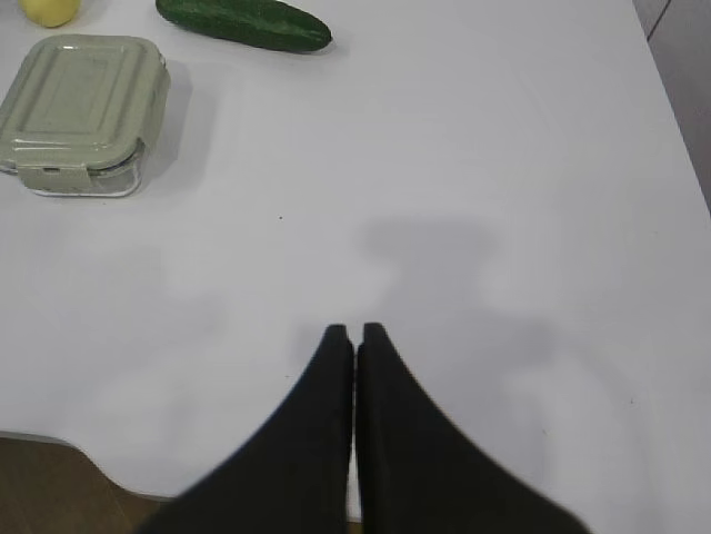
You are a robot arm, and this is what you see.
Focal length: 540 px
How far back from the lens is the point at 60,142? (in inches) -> 14.8
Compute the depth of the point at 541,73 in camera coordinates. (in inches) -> 21.2
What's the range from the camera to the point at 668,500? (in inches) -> 13.1
